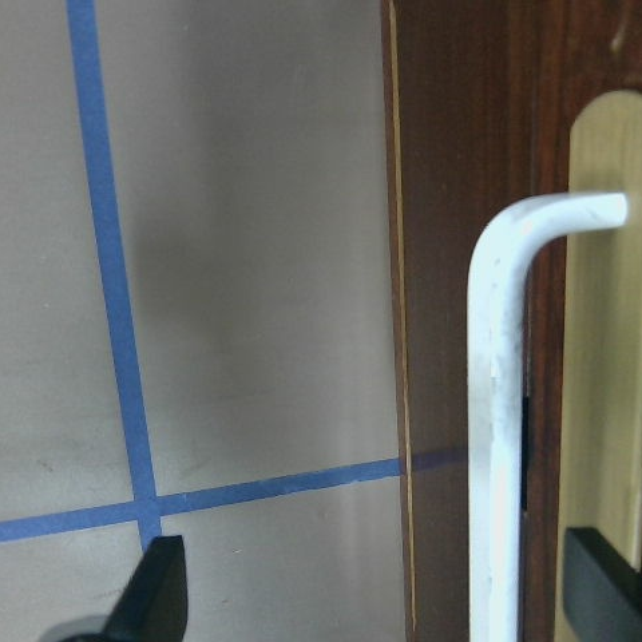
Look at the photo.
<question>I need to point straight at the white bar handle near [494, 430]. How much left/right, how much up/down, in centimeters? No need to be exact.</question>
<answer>right: 3 cm, then up: 4 cm</answer>
